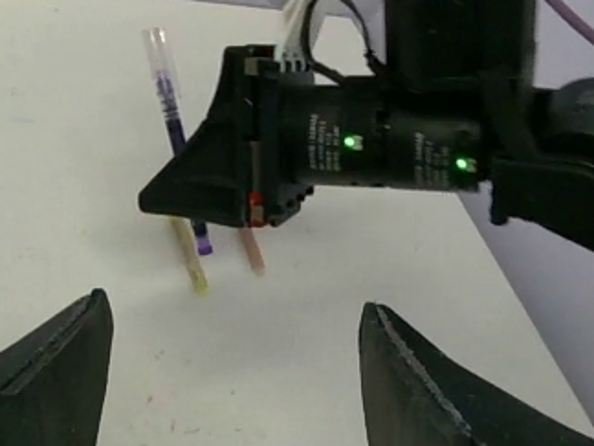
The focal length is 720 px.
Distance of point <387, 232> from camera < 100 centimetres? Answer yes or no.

Yes.

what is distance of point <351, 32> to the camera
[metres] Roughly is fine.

1.01 metres.

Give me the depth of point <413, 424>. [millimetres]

100 millimetres.

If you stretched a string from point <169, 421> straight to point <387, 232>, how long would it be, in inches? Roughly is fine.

14 inches.

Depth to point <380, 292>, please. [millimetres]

751 millimetres.

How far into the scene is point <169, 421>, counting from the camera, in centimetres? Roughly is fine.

55 centimetres.

